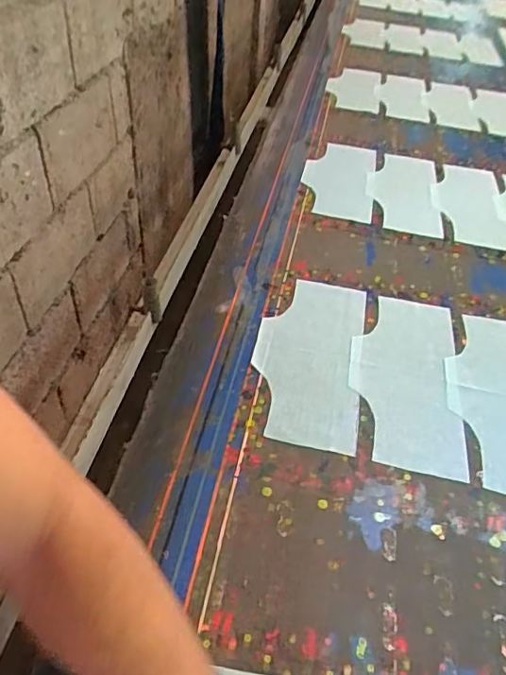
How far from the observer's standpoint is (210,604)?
0.458 m

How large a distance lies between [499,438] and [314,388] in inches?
8.87

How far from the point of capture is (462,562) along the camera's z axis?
20.19 inches

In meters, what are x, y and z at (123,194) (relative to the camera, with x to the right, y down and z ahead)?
(-0.413, -0.455, 1.693)

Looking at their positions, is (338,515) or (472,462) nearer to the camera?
(338,515)

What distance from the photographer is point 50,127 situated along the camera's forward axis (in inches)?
46.26

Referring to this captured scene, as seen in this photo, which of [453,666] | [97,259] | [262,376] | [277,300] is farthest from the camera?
[97,259]

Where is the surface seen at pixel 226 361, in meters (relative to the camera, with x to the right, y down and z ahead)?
(-0.033, 0.030, 0.663)

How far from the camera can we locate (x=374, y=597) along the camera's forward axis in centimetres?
47.7

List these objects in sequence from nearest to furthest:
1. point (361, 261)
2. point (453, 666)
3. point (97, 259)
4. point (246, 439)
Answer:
point (453, 666) < point (246, 439) < point (361, 261) < point (97, 259)

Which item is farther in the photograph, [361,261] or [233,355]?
[361,261]

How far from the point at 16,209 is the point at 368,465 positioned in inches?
35.99

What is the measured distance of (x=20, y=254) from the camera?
1149 millimetres

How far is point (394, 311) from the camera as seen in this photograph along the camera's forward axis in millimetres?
779

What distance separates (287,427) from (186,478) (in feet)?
0.414

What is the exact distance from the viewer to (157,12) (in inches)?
67.23

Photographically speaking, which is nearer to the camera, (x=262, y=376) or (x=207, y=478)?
(x=207, y=478)

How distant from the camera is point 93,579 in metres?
0.330

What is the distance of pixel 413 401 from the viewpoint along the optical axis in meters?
0.646

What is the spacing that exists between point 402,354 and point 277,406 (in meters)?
0.198

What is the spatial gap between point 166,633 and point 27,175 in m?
1.033

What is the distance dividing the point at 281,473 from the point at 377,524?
106 millimetres

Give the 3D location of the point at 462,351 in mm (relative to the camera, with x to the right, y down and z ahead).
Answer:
(288, 19, 733)
